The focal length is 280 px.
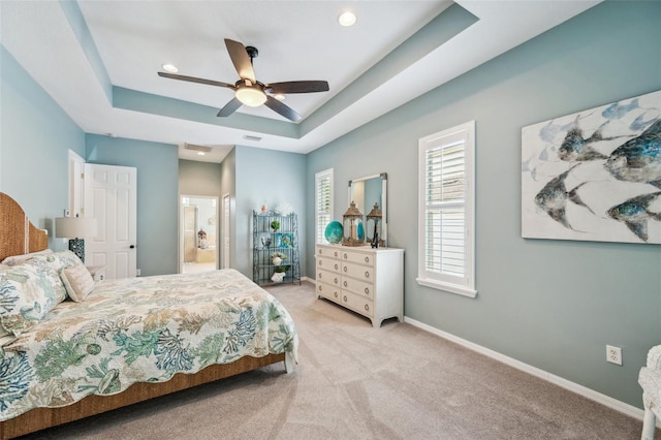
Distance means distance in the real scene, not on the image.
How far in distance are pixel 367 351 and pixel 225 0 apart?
3.28m

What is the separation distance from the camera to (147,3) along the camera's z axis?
7.28ft

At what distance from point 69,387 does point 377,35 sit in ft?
11.4

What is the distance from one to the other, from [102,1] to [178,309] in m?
2.48

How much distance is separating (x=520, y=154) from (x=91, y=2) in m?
3.71

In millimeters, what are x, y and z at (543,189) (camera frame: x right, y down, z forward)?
(1695, -242, 2191)

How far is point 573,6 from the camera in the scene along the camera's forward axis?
77.1 inches

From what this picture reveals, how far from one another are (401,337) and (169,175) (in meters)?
4.97

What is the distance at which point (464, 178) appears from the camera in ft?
9.20

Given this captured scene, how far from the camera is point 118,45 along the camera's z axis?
273 centimetres

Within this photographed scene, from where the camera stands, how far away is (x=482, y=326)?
8.66ft

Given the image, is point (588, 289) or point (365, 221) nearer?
point (588, 289)

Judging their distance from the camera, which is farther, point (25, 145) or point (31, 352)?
point (25, 145)

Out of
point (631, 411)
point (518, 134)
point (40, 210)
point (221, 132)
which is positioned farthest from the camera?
point (221, 132)

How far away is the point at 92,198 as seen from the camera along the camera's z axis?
458 centimetres

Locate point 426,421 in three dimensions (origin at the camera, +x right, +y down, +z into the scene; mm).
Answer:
(606, 1281, 1749)

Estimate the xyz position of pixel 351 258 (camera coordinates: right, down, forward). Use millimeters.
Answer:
(285, 520, 3705)

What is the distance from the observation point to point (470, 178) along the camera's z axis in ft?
8.96

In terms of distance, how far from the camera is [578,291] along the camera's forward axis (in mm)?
2035

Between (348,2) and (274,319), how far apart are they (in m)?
2.61

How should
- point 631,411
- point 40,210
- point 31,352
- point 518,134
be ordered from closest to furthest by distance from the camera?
point 31,352, point 631,411, point 518,134, point 40,210

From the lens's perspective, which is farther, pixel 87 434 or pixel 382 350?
pixel 382 350

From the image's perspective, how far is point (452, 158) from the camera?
2928mm
